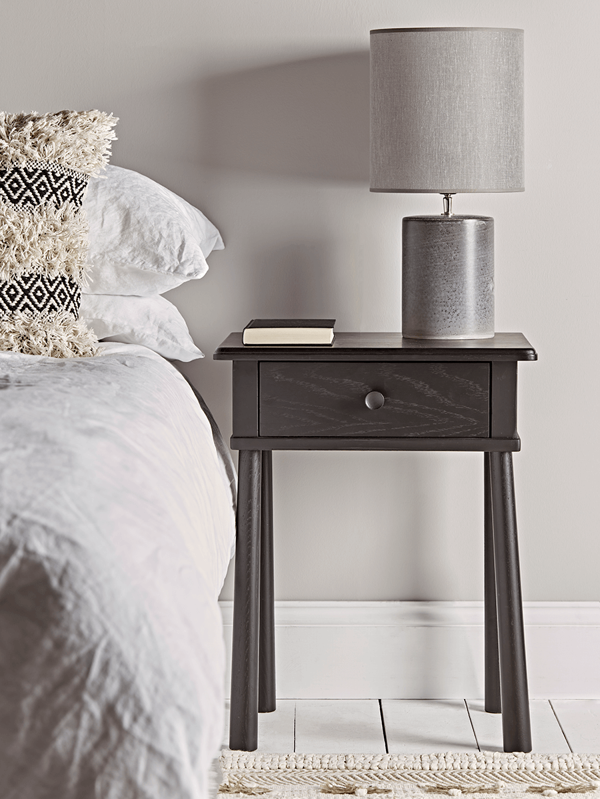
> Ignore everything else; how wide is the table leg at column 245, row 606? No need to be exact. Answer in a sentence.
The width of the table leg at column 245, row 606 is 4cm.
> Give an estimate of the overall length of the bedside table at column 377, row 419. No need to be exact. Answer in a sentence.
Judging from the image, the bedside table at column 377, row 419 is about 68cm long.
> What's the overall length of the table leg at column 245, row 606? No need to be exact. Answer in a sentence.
The length of the table leg at column 245, row 606 is about 48cm.
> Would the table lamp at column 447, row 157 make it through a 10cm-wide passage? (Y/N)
N.
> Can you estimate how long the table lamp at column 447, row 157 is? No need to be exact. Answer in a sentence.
The overall length of the table lamp at column 447, row 157 works out to 48cm.
